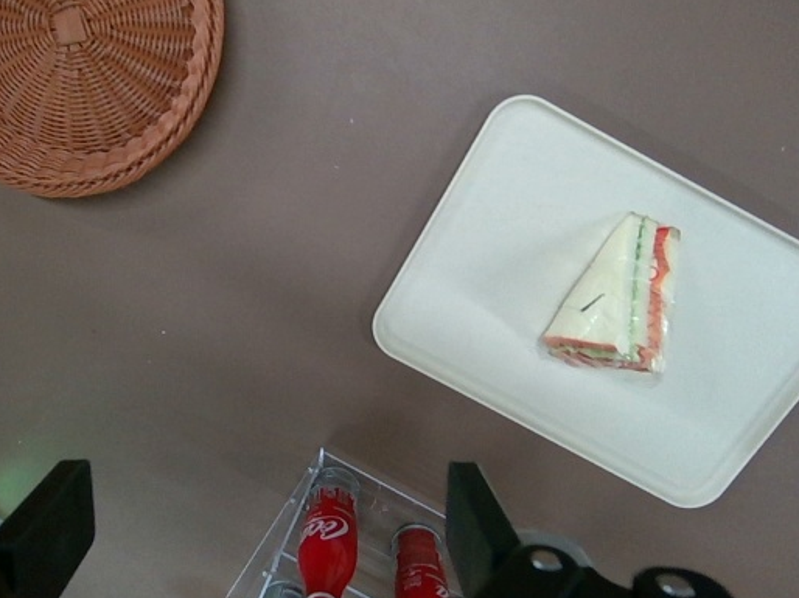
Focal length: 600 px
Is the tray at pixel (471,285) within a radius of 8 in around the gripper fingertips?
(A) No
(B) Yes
(A) No
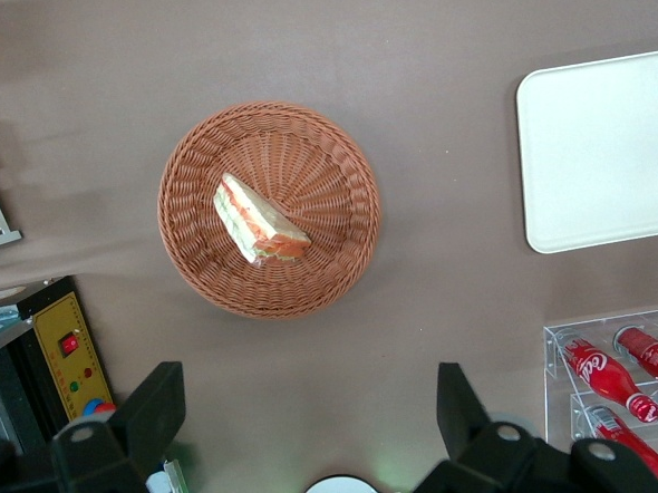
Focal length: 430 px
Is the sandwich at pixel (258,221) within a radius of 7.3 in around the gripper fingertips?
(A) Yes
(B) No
(B) No
